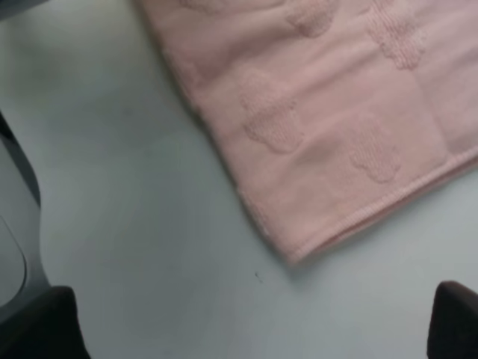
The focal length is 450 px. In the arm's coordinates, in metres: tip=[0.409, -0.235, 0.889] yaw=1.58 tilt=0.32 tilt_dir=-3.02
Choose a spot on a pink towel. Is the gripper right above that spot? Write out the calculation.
Pink towel: at (314, 98)
Going straight down, the gripper lands at: (245, 214)
Error right in the picture ≈ 0.037 m
Error up in the picture ≈ 0.065 m
Picture right, in the arm's axes = (cos(yaw), sin(yaw)) = (cos(1.58), sin(1.58)) = (-0.009, 1.000)
Picture up, in the arm's axes = (-sin(yaw), cos(yaw)) = (-1.000, -0.009)
Move = error right × picture right + error up × picture up = 0.037 × (-0.009, 1.000) + 0.065 × (-1.000, -0.009) = (-0.065, 0.036) m
Target = tip + move = (0.409, -0.235) + (-0.065, 0.036) = (0.344, -0.199) m
Length of the move = √((-0.065)² + 0.036²) = 0.074 m
Lined up (within 0.02 m)? 0.074 ≥ 0.02, so no
